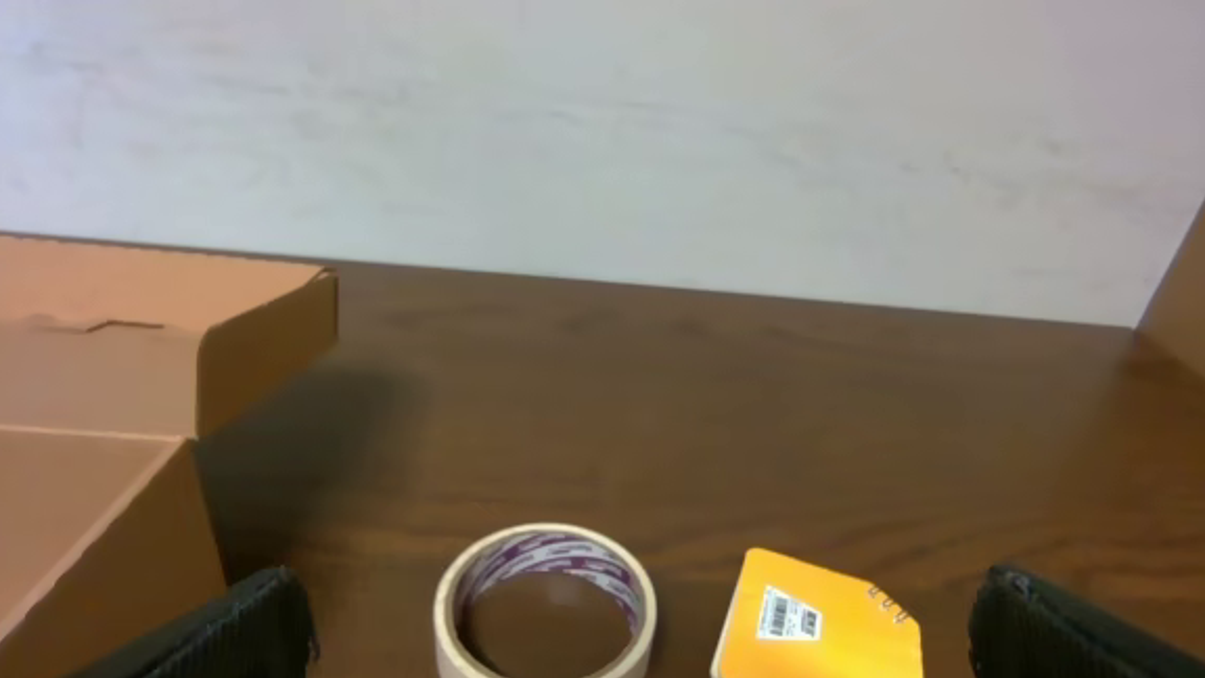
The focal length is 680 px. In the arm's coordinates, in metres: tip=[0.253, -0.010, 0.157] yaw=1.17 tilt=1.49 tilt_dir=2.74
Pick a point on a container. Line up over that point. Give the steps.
Container: pixel (88, 492)
Spot straight below the gripper: below the image
Error right in the image ≈ -0.182 m
Error up in the image ≈ 0.115 m
Image right, in the arm's axes = (cos(yaw), sin(yaw)) = (cos(1.17), sin(1.17)) = (0.390, 0.921)
Image up, in the arm's axes = (-sin(yaw), cos(yaw)) = (-0.921, 0.390)
Move = error right * image right + error up * image up = -0.182 * (0.390, 0.921) + 0.115 * (-0.921, 0.390) = (-0.177, -0.123) m
New position = tip + move = (0.253, -0.010) + (-0.177, -0.123) = (0.076, -0.133) m
Distance to move = sqrt((-0.177)^2 + (-0.123)^2) = 0.216 m
Lined up to begin with (within 0.02 m)? 0.216 >= 0.02, so no
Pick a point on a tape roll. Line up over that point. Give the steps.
Tape roll: pixel (547, 624)
Spot straight below the gripper: below the image
Error right in the image ≈ -0.026 m
Error up in the image ≈ 0.139 m
Image right, in the arm's axes = (cos(yaw), sin(yaw)) = (cos(1.17), sin(1.17)) = (0.390, 0.921)
Image up, in the arm's axes = (-sin(yaw), cos(yaw)) = (-0.921, 0.390)
Move = error right * image right + error up * image up = -0.026 * (0.390, 0.921) + 0.139 * (-0.921, 0.390) = (-0.138, 0.030) m
New position = tip + move = (0.253, -0.010) + (-0.138, 0.030) = (0.115, 0.020) m
Distance to move = sqrt((-0.138)^2 + 0.030^2) = 0.141 m
Lined up to begin with (within 0.02 m)? 0.141 >= 0.02, so no
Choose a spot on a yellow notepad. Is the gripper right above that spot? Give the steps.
Yellow notepad: pixel (823, 649)
Spot straight below the gripper: below the image
Error right in the image ≈ 0.089 m
Error up in the image ≈ 0.123 m
Image right, in the arm's axes = (cos(yaw), sin(yaw)) = (cos(1.17), sin(1.17)) = (0.390, 0.921)
Image up, in the arm's axes = (-sin(yaw), cos(yaw)) = (-0.921, 0.390)
Move = error right * image right + error up * image up = 0.089 * (0.390, 0.921) + 0.123 * (-0.921, 0.390) = (-0.079, 0.130) m
New position = tip + move = (0.253, -0.010) + (-0.079, 0.130) = (0.174, 0.120) m
Distance to move = sqrt((-0.079)^2 + 0.130^2) = 0.152 m
Lined up (within 0.02 m)? 0.152 >= 0.02, so no
